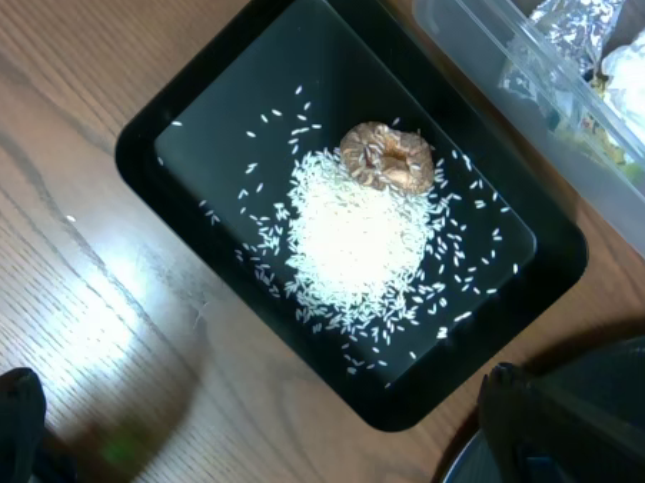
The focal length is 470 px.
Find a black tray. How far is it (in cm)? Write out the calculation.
Position in the image: (315, 39)
Edge pixels: (209, 46), (504, 343)
Span in the image = √((504 − 209)² + (343 − 46)²) = 419 px
True span ≈ 27.9 cm
Depth = focal length × true span ÷ span in the image = 470 × 27.9 ÷ 419 = 31.3 cm
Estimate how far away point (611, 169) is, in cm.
26.9
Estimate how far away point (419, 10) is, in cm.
31.0
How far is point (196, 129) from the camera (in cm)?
31.9
